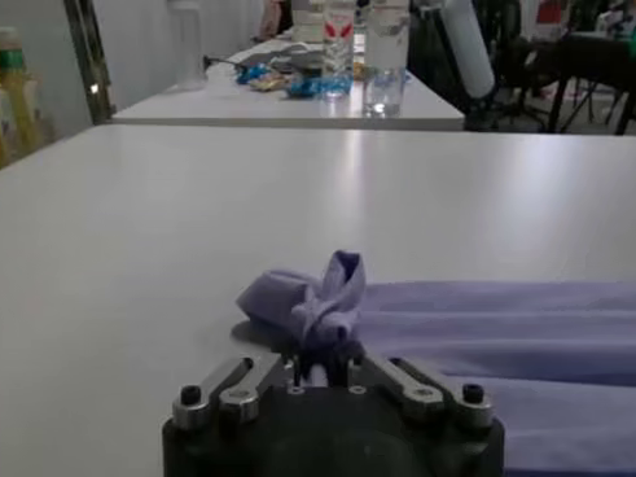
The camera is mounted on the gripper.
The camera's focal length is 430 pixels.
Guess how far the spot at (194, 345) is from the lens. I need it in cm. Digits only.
22.8

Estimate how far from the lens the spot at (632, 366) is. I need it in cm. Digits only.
21.4

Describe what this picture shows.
A black robot gripper is holding a bunched-up piece of light purple cloth on a white table, with bottles and other clutter on another white surface behind it.

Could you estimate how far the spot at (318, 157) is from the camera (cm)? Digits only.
50.9

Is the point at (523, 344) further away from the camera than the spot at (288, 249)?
No.

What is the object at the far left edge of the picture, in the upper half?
A bottle with yellowish contents

